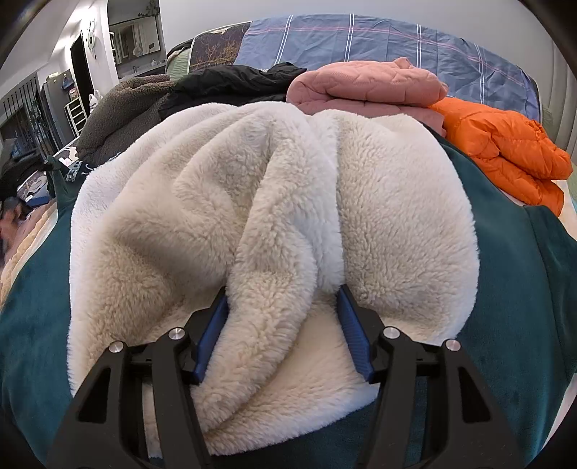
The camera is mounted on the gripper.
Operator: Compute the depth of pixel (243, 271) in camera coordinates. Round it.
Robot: 4 inches
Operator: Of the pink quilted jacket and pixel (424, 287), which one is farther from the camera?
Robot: the pink quilted jacket
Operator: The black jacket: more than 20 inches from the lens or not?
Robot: nope
